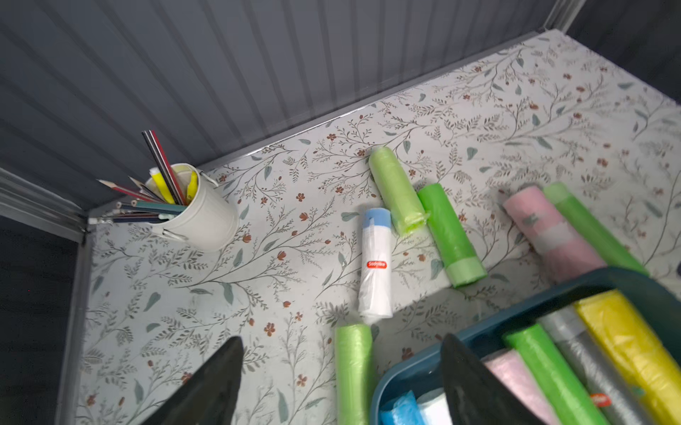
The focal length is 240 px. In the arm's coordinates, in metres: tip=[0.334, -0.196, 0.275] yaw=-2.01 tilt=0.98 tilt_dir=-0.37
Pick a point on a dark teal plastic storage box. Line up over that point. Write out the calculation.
Dark teal plastic storage box: pixel (486, 341)
Spot straight below the gripper: (360, 350)
Error right in the picture ~ 0.162 m
Error up in the picture ~ 0.008 m
Picture right, in the arm's axes = (cos(yaw), sin(yaw)) = (cos(-2.01), sin(-2.01)) = (-0.425, -0.905)
Picture up, in the arm's axes = (-sin(yaw), cos(yaw)) = (0.905, -0.425)
Move = error right * picture right + error up * picture up = 0.162 * (-0.425, -0.905) + 0.008 * (0.905, -0.425) = (-0.062, -0.150) m
New position = tip + move = (0.334, -0.196) + (-0.062, -0.150) = (0.272, -0.346) m
Length of the move = sqrt((-0.062)**2 + (-0.150)**2) = 0.162 m
Already lined up (within 0.02 m)? 0.162 >= 0.02, so no
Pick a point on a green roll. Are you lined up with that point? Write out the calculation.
Green roll: pixel (464, 269)
Spot straight below the gripper: (360, 350)
Error right in the picture ~ 0.144 m
Error up in the picture ~ 0.088 m
Picture right, in the arm's axes = (cos(yaw), sin(yaw)) = (cos(-2.01), sin(-2.01)) = (-0.425, -0.905)
Picture up, in the arm's axes = (-sin(yaw), cos(yaw)) = (0.905, -0.425)
Move = error right * picture right + error up * picture up = 0.144 * (-0.425, -0.905) + 0.088 * (0.905, -0.425) = (0.018, -0.168) m
New position = tip + move = (0.334, -0.196) + (0.018, -0.168) = (0.352, -0.364) m
Length of the move = sqrt(0.018**2 + (-0.168)**2) = 0.169 m
Lined up (within 0.02 m)? 0.169 >= 0.02, so no
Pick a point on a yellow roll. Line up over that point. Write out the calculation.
Yellow roll: pixel (618, 326)
Spot straight below the gripper: (360, 350)
Error right in the picture ~ 0.290 m
Error up in the picture ~ 0.019 m
Picture right, in the arm's axes = (cos(yaw), sin(yaw)) = (cos(-2.01), sin(-2.01)) = (-0.425, -0.905)
Picture up, in the arm's axes = (-sin(yaw), cos(yaw)) = (0.905, -0.425)
Move = error right * picture right + error up * picture up = 0.290 * (-0.425, -0.905) + 0.019 * (0.905, -0.425) = (-0.106, -0.271) m
New position = tip + move = (0.334, -0.196) + (-0.106, -0.271) = (0.228, -0.467) m
Length of the move = sqrt((-0.106)**2 + (-0.271)**2) = 0.291 m
Already lined up (within 0.02 m)? 0.291 >= 0.02, so no
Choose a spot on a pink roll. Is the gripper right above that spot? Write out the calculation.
Pink roll: pixel (568, 254)
Spot straight below the gripper: (360, 350)
Error right in the picture ~ 0.277 m
Error up in the picture ~ 0.100 m
Picture right, in the arm's axes = (cos(yaw), sin(yaw)) = (cos(-2.01), sin(-2.01)) = (-0.425, -0.905)
Picture up, in the arm's axes = (-sin(yaw), cos(yaw)) = (0.905, -0.425)
Move = error right * picture right + error up * picture up = 0.277 * (-0.425, -0.905) + 0.100 * (0.905, -0.425) = (-0.027, -0.293) m
New position = tip + move = (0.334, -0.196) + (-0.027, -0.293) = (0.307, -0.489) m
Length of the move = sqrt((-0.027)**2 + (-0.293)**2) = 0.294 m
Lined up (within 0.02 m)? 0.294 >= 0.02, so no
